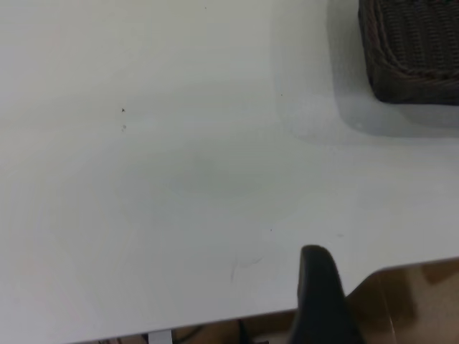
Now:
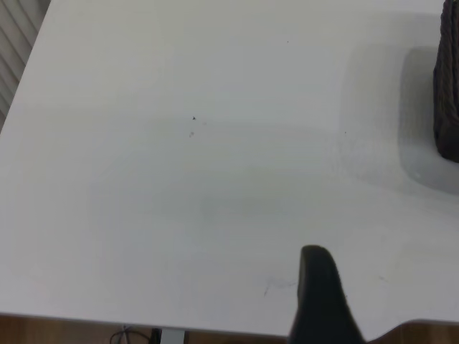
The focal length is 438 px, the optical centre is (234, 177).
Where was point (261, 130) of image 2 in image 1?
[196, 108]
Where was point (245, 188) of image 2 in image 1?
[192, 173]
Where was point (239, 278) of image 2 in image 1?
[204, 266]
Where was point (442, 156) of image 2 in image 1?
[380, 100]
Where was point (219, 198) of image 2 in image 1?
[166, 189]
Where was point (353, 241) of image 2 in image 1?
[308, 205]
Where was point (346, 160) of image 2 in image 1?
[288, 123]
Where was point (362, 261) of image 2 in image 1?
[320, 222]
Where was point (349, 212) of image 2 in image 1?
[300, 176]
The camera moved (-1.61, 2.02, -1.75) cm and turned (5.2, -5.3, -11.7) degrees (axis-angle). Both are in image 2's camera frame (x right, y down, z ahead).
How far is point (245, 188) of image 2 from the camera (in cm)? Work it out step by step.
Same point in image 1: (192, 173)
Lens distortion: small
Corrected for the turn = (192, 173) rotated by (-5.2, 5.3, 11.7) degrees = (230, 208)
Disparity in y = 208 - 188 = 20 px
Pixels from centre = 208 - 177 = 31 px
Depth = (focal length * move down - pixels from centre * move ahead) / disparity = (438 * 2.02 - 31 * (-1.75)) / 20 = (884.76 - (-54.25)) / 20 = 939.01 / 20 = 47.0 cm
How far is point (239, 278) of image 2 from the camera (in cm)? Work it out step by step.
Same point in image 1: (204, 266)
Lens distortion: small
Corrected for the turn = (204, 266) rotated by (-5.2, 5.3, 11.7) degrees = (222, 304)
Disparity in y = 304 - 278 = 26 px
Pixels from centre = 304 - 177 = 127 px
Depth = (focal length * move down - pixels from centre * move ahead) / disparity = (438 * 2.02 - 127 * (-1.75)) / 26 = (884.76 - (-222.25)) / 26 = 1107.01 / 26 = 42.6 cm
